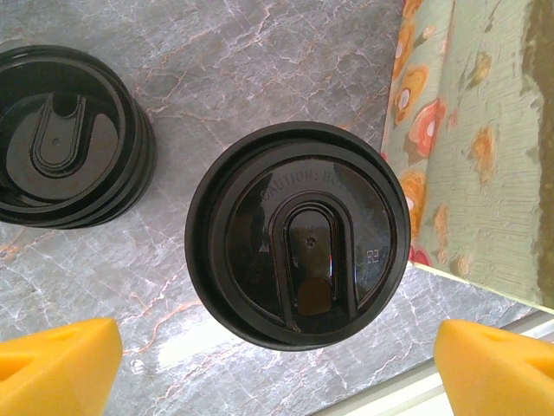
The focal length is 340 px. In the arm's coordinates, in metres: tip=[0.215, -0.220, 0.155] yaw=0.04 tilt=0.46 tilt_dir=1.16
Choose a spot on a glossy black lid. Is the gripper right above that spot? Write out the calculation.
Glossy black lid: pixel (300, 233)
Going straight down, the gripper lands at: (263, 307)
Error right in the image ≈ 0.014 m
Error up in the image ≈ 0.024 m
Image right, in the arm's axes = (cos(yaw), sin(yaw)) = (cos(0.04), sin(0.04)) = (0.999, 0.040)
Image up, in the arm's axes = (-sin(yaw), cos(yaw)) = (-0.040, 0.999)
Move = error right × image right + error up × image up = 0.014 × (0.999, 0.040) + 0.024 × (-0.040, 0.999) = (0.013, 0.025) m
New position = tip + move = (0.215, -0.220) + (0.013, 0.025) = (0.228, -0.195) m
Distance to move = √(0.013² + 0.025²) = 0.028 m
Lined up (within 0.02 m)? 0.028 ≥ 0.02, so no
